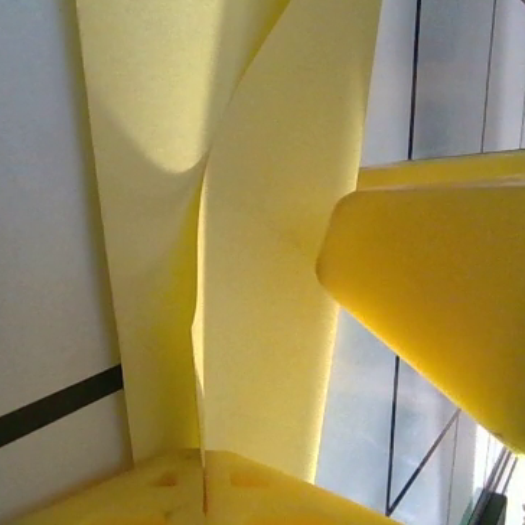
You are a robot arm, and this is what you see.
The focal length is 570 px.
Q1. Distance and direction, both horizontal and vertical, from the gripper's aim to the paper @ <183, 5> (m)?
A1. left by 0.002 m, up by 0.070 m

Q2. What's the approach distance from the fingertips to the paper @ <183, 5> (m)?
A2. approximately 0.022 m

